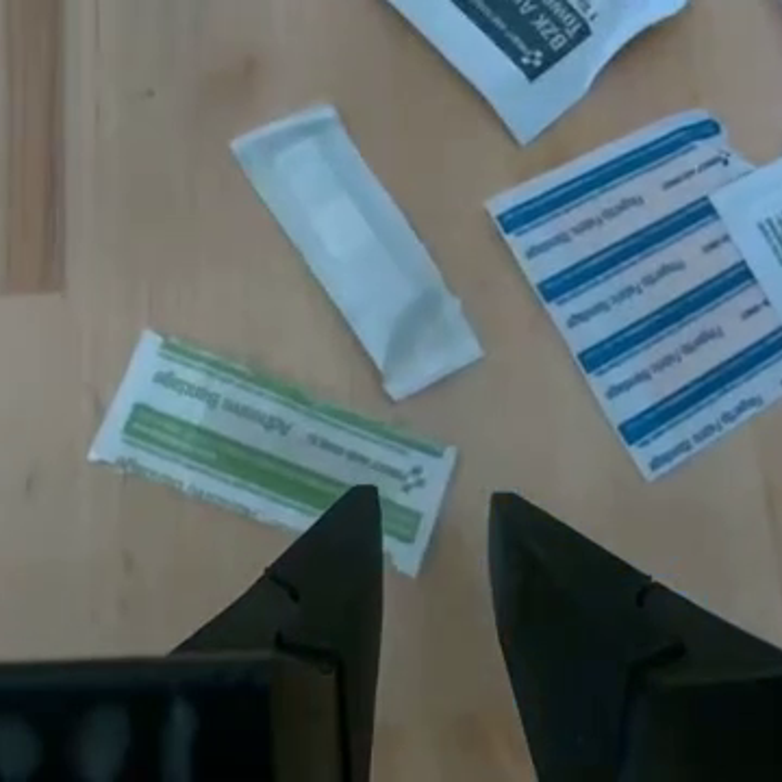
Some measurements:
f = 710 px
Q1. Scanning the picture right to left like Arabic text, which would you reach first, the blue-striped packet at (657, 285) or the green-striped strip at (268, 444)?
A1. the blue-striped packet

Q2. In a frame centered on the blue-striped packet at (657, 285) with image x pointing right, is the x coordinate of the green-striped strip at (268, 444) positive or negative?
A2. negative

